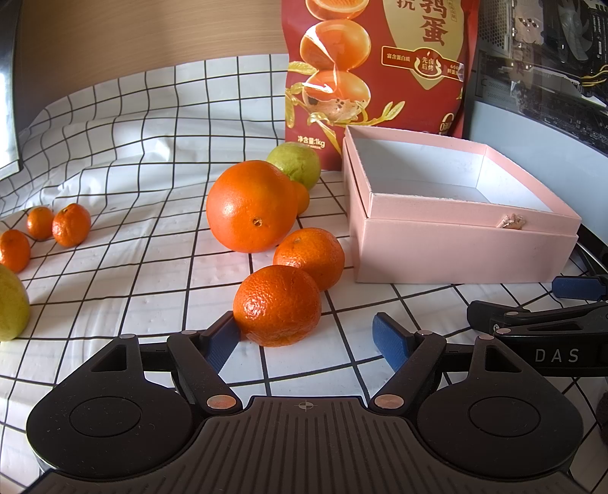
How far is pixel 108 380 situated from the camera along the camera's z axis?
58 mm

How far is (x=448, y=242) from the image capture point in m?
0.167

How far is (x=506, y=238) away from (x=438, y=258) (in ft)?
0.180

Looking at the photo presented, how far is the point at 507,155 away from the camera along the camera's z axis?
0.292 m

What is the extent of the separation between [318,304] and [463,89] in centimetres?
34.5

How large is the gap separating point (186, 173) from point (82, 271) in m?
0.183

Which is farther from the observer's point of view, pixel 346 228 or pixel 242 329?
pixel 346 228

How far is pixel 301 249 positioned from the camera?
16.5 cm

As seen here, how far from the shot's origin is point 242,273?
0.202 meters

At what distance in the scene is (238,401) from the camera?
0.201ft

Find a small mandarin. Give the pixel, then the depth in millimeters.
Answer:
(277, 305), 127 millimeters

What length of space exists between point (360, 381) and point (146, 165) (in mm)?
335

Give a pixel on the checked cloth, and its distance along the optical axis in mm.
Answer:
(133, 171), 303 mm

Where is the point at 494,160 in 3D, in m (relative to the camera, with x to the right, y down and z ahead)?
(0.237, -0.113, 0.284)

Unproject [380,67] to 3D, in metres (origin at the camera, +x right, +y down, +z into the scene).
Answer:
(0.089, -0.215, 0.274)

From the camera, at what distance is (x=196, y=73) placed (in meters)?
0.327

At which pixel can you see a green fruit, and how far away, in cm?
[294,163], 26.2 cm

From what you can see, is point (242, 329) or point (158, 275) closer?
point (242, 329)

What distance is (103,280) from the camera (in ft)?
0.625

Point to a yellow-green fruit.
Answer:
[9,304]

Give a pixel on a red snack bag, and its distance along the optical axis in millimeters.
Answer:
(380, 64), 273 millimeters

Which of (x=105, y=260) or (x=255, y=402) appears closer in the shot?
(x=255, y=402)
